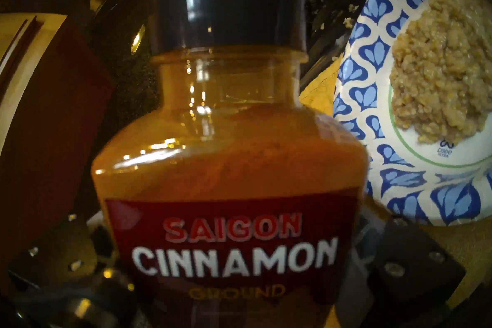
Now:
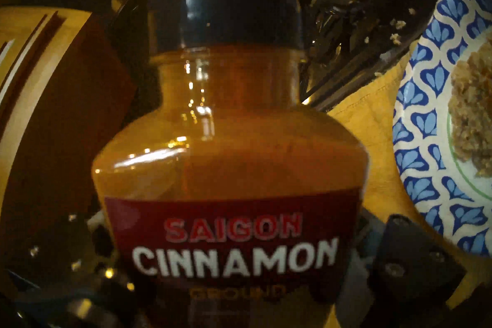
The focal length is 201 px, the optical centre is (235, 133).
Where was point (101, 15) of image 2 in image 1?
[80, 16]
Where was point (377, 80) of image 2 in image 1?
[333, 64]
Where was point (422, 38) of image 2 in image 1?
[360, 16]
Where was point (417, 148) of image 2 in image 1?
[354, 120]
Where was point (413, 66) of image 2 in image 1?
[351, 44]
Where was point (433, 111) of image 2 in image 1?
[373, 85]
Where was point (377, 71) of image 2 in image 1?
[333, 56]
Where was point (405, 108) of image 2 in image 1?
[344, 84]
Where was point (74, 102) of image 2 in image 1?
[53, 101]
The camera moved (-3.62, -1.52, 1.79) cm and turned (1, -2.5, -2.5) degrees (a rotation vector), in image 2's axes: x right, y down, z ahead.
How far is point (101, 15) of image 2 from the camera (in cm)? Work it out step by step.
Same point in image 1: (80, 16)
Lens distortion: too large to triangulate
Depth ≈ 53.6 cm
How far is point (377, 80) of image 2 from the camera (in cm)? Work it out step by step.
Same point in image 1: (333, 64)
Lens distortion: too large to triangulate
Depth ≈ 24.9 cm
